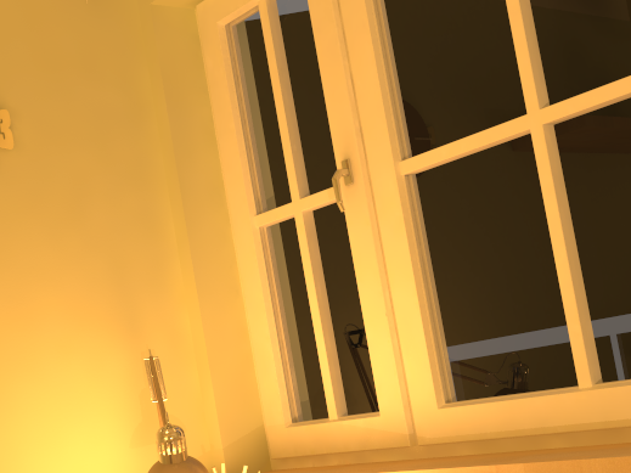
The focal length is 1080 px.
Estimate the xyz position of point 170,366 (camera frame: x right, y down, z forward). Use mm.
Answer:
(-370, 332, 2728)

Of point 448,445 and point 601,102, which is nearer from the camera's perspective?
point 601,102

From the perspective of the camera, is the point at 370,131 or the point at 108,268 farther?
the point at 108,268

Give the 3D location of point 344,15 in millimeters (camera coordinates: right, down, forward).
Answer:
(65, -504, 2517)

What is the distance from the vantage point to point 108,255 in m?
2.68

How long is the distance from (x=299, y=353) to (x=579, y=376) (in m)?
0.83

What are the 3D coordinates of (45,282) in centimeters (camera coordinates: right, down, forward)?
(-64, 11, 255)

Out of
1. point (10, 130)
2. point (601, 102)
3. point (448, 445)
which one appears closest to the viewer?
point (601, 102)

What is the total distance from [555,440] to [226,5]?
4.61 ft

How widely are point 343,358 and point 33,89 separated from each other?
1.00 metres

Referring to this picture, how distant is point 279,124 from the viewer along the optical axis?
8.91 feet

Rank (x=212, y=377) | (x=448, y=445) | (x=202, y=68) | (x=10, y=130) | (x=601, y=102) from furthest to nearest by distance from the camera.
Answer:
(x=202, y=68) > (x=212, y=377) > (x=10, y=130) > (x=448, y=445) > (x=601, y=102)

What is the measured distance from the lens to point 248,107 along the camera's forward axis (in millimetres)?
2829

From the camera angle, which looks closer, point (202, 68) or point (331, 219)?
point (331, 219)

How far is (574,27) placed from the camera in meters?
2.10

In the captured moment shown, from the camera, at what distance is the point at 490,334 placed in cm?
227

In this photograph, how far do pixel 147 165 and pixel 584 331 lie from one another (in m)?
1.25

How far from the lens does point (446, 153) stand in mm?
2321

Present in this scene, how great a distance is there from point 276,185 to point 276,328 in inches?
14.5

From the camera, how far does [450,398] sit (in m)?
2.36

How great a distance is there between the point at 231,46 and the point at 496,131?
92cm

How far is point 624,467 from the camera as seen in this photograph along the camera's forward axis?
182 cm

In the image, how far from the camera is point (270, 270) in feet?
9.14
